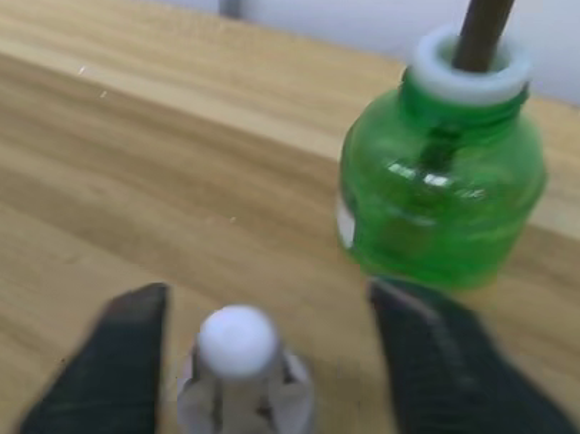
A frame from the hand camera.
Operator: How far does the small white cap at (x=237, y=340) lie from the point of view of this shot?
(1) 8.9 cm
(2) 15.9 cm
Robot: 1
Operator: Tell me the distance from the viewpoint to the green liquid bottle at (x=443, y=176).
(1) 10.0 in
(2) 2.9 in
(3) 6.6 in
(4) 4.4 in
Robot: 4
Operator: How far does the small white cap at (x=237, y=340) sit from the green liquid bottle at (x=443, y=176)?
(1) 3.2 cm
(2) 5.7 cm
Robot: 2
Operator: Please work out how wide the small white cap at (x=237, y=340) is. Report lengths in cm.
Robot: 1.3 cm.
